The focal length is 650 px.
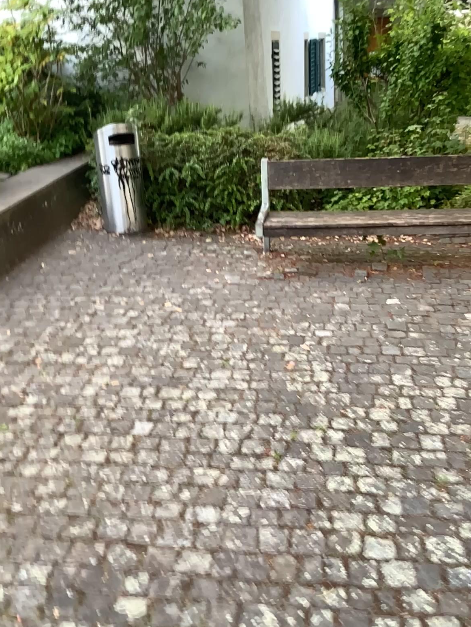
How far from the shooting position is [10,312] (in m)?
4.00

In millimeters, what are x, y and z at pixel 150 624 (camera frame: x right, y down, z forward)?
(-231, 851, 1776)

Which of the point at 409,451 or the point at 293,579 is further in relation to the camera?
the point at 409,451

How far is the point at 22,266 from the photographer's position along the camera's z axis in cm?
481

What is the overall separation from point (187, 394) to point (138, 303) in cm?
124

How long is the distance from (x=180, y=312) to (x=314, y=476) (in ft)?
5.79

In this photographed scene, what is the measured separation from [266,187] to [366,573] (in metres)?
3.32

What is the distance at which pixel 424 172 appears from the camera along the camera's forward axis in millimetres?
4710

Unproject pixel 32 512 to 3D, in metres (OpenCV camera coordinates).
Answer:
(-0.70, 0.68, 2.24)

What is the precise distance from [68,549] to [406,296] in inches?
106

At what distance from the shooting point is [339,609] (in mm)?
1794

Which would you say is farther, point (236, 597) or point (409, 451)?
point (409, 451)

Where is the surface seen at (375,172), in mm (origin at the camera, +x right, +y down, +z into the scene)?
(1038, -1044, 4767)

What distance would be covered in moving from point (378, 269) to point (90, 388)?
7.82ft

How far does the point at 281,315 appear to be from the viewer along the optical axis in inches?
151

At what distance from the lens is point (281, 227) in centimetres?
454

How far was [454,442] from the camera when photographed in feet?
8.35

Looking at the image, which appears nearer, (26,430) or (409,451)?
(409,451)

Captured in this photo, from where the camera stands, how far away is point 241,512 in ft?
7.23

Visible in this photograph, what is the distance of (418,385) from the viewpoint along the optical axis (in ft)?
9.82

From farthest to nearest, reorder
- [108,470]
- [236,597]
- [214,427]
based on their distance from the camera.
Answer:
[214,427]
[108,470]
[236,597]

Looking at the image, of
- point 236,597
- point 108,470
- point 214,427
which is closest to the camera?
point 236,597

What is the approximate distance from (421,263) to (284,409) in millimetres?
2222
